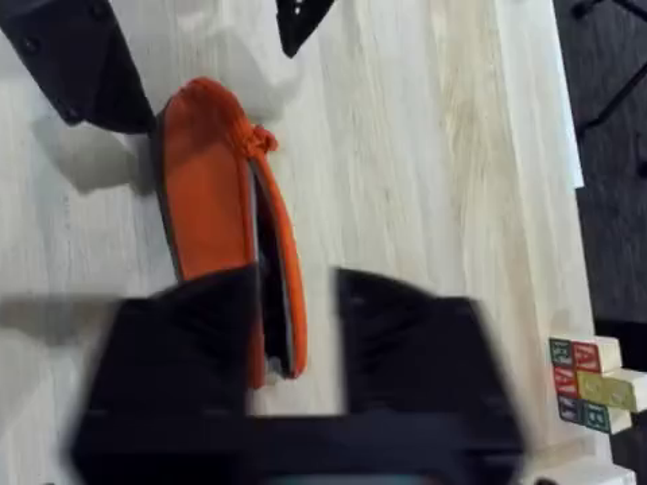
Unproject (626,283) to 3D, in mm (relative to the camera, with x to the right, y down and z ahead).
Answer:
(1099, 150, 1876)

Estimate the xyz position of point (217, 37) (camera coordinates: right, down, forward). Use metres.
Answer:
(-0.092, -0.179, 0.421)

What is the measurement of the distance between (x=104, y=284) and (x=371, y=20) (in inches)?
14.00

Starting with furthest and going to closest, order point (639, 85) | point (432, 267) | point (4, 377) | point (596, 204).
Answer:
point (639, 85)
point (596, 204)
point (432, 267)
point (4, 377)

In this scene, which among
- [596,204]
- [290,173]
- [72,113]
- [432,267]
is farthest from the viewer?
[596,204]

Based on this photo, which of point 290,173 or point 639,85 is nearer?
point 290,173

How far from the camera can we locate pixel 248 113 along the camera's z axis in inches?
16.88

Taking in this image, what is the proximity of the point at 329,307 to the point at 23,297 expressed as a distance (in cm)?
24.7

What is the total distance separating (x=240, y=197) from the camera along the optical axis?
1.100ft

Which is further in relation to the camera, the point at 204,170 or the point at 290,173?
the point at 290,173

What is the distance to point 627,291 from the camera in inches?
73.91

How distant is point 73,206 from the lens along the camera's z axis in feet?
1.188

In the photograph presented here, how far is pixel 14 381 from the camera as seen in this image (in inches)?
13.29

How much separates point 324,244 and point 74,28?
0.288 m

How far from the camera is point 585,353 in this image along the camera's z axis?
52.6 cm

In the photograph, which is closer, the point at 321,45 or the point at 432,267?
the point at 321,45

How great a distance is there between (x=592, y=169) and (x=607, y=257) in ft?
1.064

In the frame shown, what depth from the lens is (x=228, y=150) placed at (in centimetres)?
33.5

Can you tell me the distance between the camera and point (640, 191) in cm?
194.6

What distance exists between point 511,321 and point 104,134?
44.3 cm

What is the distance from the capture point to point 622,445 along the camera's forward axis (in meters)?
1.845

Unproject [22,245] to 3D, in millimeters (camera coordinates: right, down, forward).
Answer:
(-219, 3, 345)

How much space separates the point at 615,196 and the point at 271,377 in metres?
1.858
